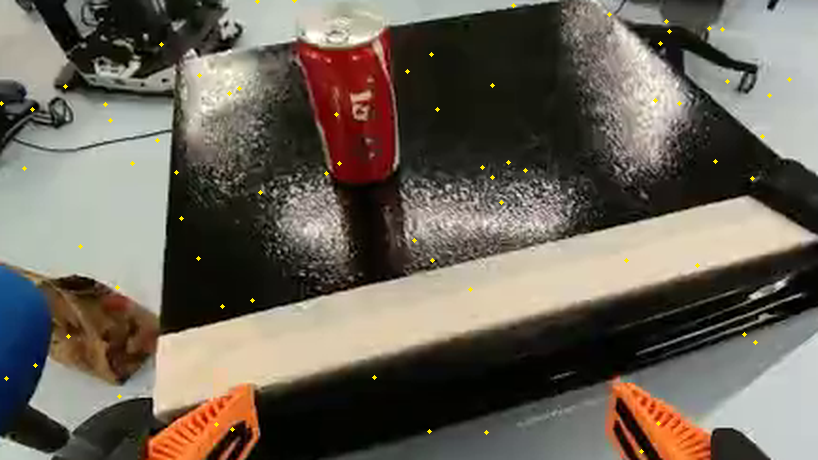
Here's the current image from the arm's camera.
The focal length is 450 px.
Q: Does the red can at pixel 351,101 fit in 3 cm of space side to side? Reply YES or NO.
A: NO
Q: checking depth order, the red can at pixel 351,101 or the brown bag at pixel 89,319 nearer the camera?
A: The red can
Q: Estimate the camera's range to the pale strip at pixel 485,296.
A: Roughly 27.8 cm
